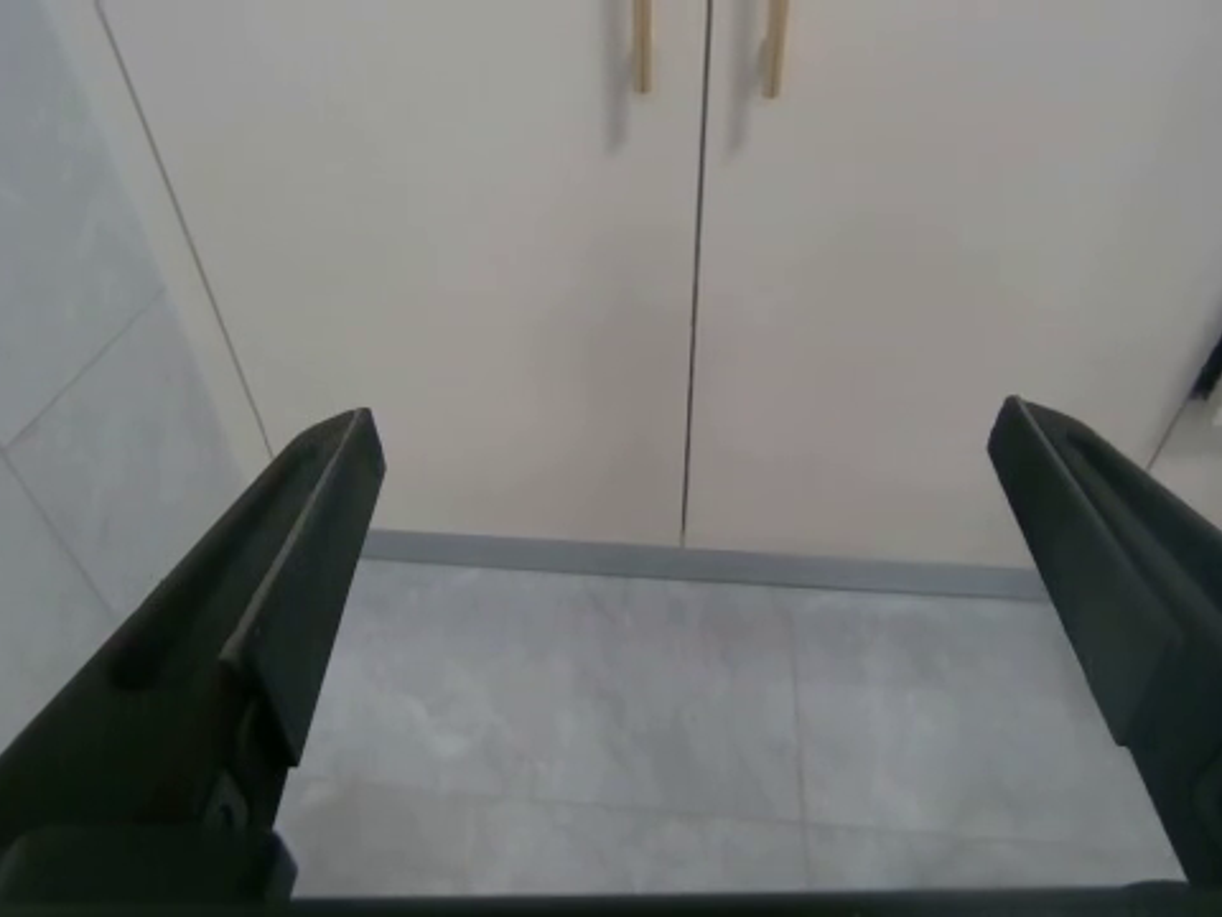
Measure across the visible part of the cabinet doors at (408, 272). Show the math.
Actual span ≈ 39.9 cm
Edges: (207, 272), (691, 272)
Span in the image = 691 − 207 = 484 px
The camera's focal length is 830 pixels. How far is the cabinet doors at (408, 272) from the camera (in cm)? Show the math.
Distance from the camera = focal length × actual span ÷ span in the image = 830 × 39.9 ÷ 484 = 68.4 cm
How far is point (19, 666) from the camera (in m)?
0.550
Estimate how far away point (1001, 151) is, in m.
0.571
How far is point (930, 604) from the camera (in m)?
0.946
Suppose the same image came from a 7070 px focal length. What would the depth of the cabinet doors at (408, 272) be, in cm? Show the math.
Distance from the camera = focal length × actual span ÷ span in the image = 7070 × 39.9 ÷ 484 = 582.8 cm
